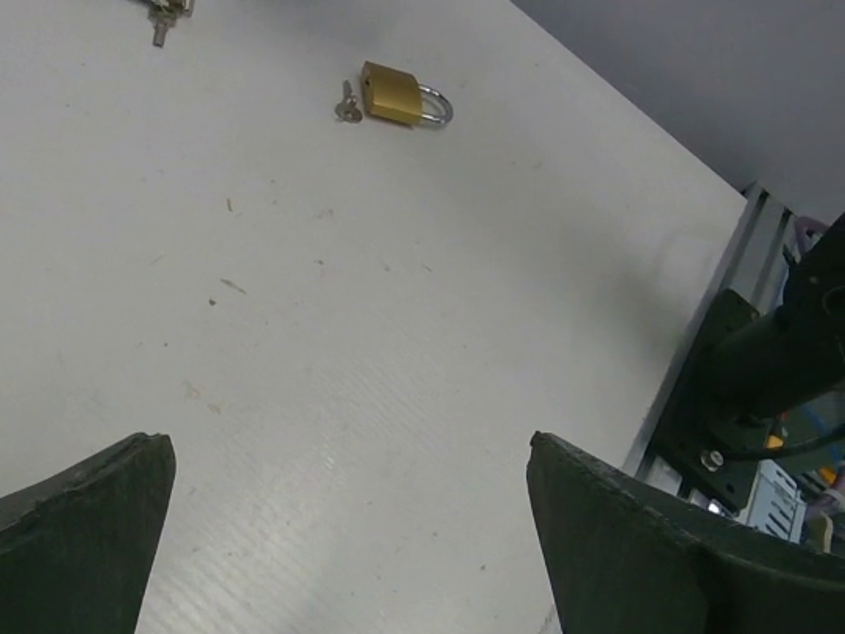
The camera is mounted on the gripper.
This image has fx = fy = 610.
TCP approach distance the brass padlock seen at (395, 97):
34.6 cm
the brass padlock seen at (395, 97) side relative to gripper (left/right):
right
